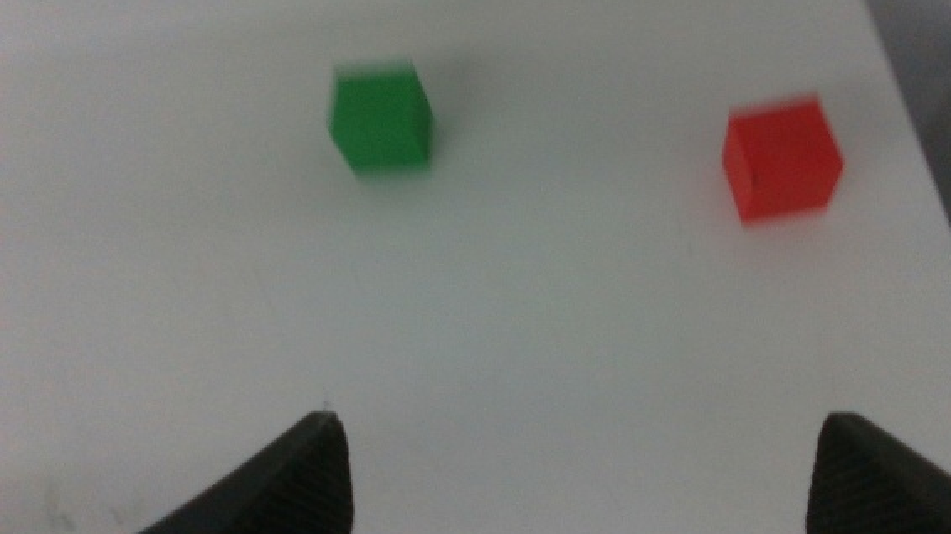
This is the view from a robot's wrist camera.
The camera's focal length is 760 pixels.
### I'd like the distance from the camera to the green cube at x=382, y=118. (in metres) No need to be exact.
About 0.48 metres

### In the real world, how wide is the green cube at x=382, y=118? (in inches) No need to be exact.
About 3 inches

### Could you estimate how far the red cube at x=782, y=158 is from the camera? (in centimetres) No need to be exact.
About 43 centimetres

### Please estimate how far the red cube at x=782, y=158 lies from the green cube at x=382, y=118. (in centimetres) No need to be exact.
About 24 centimetres

